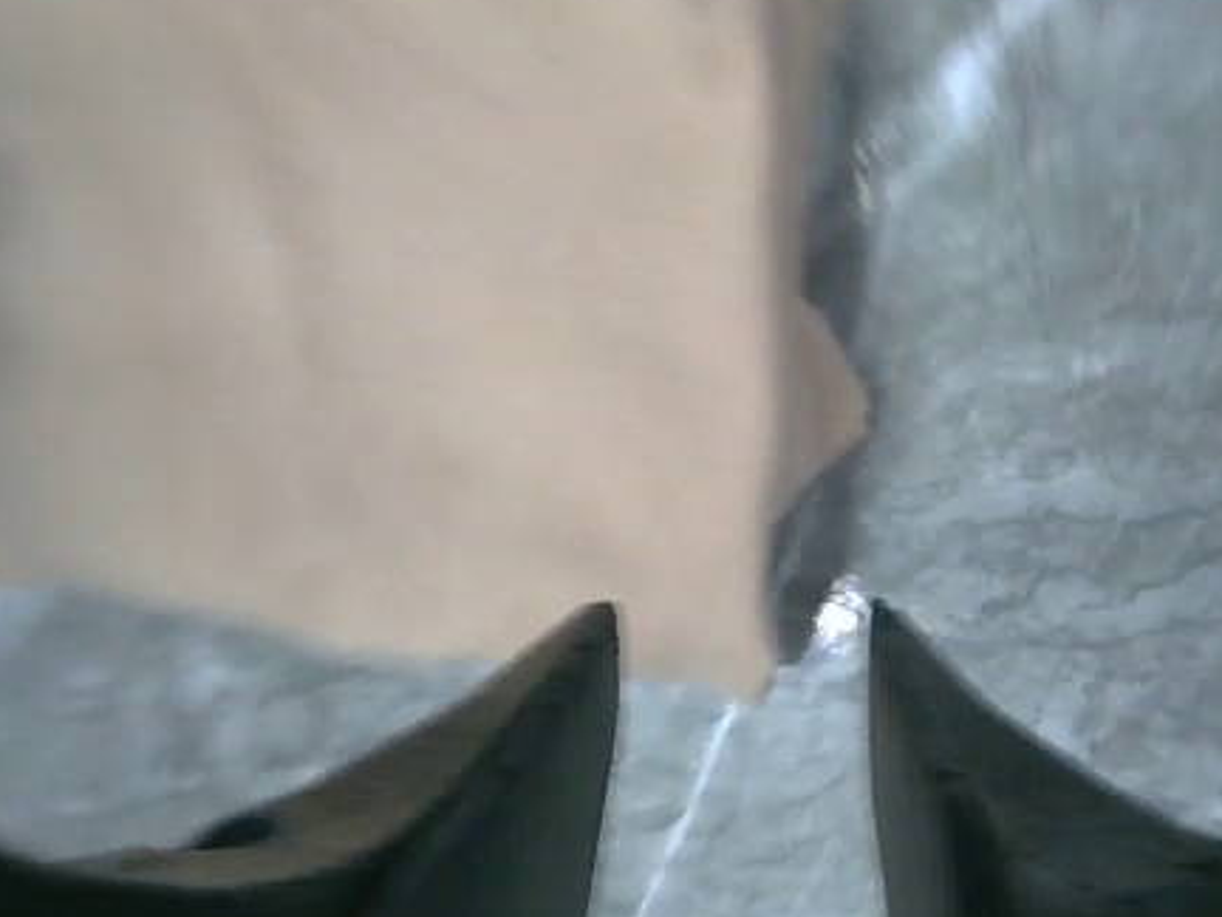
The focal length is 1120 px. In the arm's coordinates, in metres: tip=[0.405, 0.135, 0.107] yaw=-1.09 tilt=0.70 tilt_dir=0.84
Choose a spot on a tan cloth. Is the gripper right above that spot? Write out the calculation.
Tan cloth: at (343, 176)
Spot straight below the gripper: (890, 477)
Offset right in the image ≈ -0.116 m
Offset up in the image ≈ 0.065 m
Image right, in the arm's axes = (cos(yaw), sin(yaw)) = (cos(-1.09), sin(-1.09)) = (0.462, -0.887)
Image up, in the arm's axes = (-sin(yaw), cos(yaw)) = (0.887, 0.462)
Move = offset right × image right + offset up × image up = -0.116 × (0.462, -0.887) + 0.065 × (0.887, 0.462) = (0.004, 0.133) m
Target = tip + move = (0.405, 0.135) + (0.004, 0.133) = (0.409, 0.268) m
Distance to move = √(0.004² + 0.133²) = 0.133 m
Lined up (within 0.02 m)? 0.133 ≥ 0.02, so no
